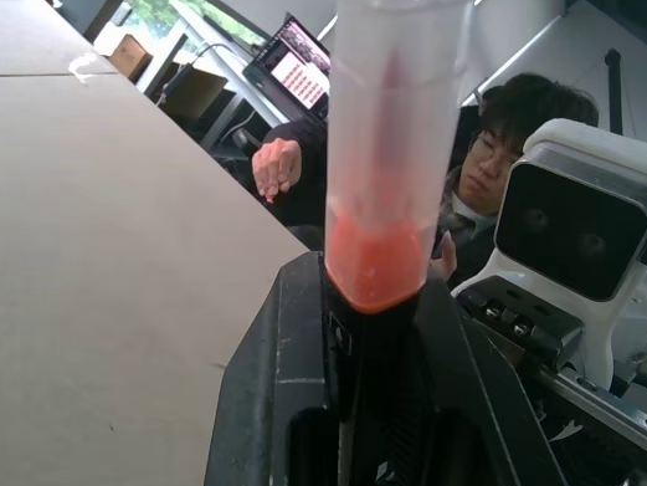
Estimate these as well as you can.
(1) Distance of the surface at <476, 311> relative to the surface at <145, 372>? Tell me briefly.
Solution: Somewhere around 19.4 centimetres.
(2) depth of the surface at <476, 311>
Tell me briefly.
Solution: Somewhere near 16.8 centimetres.
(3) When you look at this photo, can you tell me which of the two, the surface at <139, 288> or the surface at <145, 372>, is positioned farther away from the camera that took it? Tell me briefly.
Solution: Farther: the surface at <139, 288>
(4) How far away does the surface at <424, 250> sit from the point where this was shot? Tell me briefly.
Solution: About 6.7 centimetres from the camera.
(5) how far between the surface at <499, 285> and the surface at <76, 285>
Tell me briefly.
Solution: About 23.4 centimetres.
